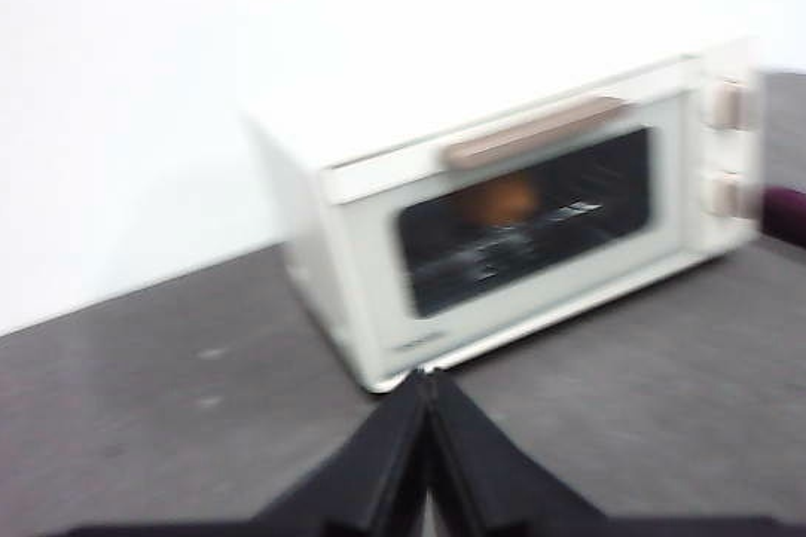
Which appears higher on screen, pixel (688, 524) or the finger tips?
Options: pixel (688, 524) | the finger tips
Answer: the finger tips
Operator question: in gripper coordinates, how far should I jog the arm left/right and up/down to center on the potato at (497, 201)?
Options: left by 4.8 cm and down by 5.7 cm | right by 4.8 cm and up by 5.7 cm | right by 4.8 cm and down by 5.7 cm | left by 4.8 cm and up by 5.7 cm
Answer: right by 4.8 cm and down by 5.7 cm
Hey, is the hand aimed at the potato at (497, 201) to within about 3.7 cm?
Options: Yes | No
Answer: No
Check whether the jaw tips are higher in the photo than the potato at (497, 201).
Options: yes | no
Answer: no
